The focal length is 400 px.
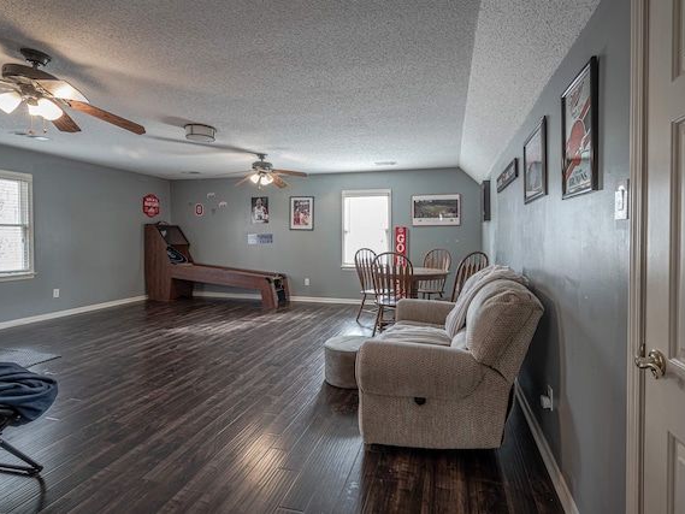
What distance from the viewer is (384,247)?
22.3 ft

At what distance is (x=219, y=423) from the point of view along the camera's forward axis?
2.45m

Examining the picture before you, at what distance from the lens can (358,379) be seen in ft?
6.63

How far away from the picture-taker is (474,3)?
1.94 metres

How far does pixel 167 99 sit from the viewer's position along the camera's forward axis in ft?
10.9

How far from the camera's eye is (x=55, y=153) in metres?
5.60

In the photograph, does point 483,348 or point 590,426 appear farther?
point 483,348

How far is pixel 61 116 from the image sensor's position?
2897mm

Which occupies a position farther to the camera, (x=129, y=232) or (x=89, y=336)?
(x=129, y=232)

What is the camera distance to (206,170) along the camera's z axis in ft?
22.2

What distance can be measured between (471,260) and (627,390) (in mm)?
5526

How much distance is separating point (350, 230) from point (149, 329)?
3471 mm

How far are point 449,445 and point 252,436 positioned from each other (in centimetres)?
110

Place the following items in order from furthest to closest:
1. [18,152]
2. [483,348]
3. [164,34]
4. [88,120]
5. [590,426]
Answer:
[18,152]
[88,120]
[164,34]
[483,348]
[590,426]

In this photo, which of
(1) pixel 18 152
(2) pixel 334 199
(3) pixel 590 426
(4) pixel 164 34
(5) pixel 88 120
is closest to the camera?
(3) pixel 590 426

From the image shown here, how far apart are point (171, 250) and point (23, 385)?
583cm

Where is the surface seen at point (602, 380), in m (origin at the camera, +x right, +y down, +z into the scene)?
(0.89, 0.42, 1.32)

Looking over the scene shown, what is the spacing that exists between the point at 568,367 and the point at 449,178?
515 cm

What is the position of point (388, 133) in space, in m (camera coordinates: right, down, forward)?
(0.50, -1.35, 4.30)

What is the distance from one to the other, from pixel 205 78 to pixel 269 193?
14.7 ft

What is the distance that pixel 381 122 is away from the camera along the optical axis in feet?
12.8

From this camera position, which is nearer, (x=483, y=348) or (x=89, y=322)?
(x=483, y=348)

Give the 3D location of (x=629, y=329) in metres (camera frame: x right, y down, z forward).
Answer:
(0.82, 0.21, 1.10)
